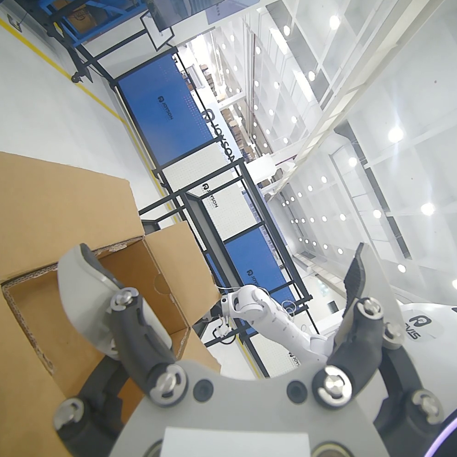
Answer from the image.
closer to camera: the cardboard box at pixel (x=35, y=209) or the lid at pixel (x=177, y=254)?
The closer one is the cardboard box.

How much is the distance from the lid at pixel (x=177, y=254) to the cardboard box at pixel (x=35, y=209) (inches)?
I get 12.3 inches.

